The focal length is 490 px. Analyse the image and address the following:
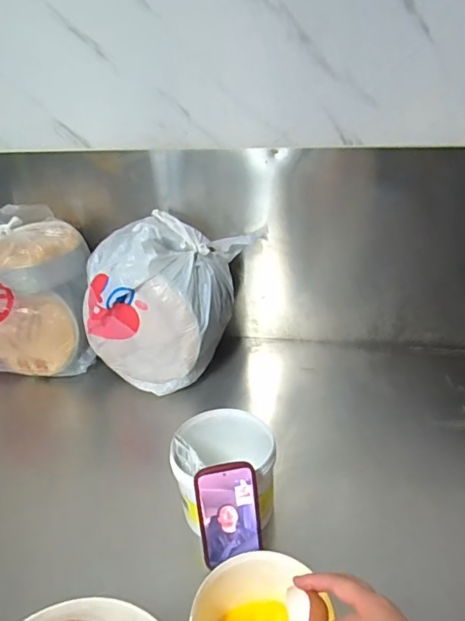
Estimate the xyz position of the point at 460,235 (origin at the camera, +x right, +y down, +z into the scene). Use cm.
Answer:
(48.4, -16.0, 104.5)

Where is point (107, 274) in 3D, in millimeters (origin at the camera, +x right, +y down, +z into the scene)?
(-248, -71, 973)

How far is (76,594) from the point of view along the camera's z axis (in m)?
0.741

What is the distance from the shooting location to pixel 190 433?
808 mm

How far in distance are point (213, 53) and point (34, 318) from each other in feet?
2.082

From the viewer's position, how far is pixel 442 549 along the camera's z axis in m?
0.777

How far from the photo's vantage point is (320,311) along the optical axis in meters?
1.177

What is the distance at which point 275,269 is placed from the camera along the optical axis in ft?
3.892

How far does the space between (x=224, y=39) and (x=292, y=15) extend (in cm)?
12.7

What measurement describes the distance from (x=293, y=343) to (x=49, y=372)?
0.557 m

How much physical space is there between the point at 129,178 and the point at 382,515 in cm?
81.6

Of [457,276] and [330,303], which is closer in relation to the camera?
[457,276]

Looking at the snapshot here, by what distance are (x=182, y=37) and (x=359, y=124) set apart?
36.6cm

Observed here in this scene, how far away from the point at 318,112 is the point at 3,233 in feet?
2.203

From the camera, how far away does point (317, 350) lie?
3.713 feet

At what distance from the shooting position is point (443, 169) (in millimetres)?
962

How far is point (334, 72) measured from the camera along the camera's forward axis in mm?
880

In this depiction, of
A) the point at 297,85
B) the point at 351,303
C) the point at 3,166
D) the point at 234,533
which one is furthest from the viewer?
the point at 3,166

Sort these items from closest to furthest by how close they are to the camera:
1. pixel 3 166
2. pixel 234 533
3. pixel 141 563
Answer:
pixel 234 533, pixel 141 563, pixel 3 166

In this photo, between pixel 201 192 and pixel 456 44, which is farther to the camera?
pixel 201 192

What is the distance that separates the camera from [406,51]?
2.800ft

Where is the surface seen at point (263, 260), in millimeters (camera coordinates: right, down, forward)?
(75, -120, 1189)

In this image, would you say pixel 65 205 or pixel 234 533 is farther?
pixel 65 205
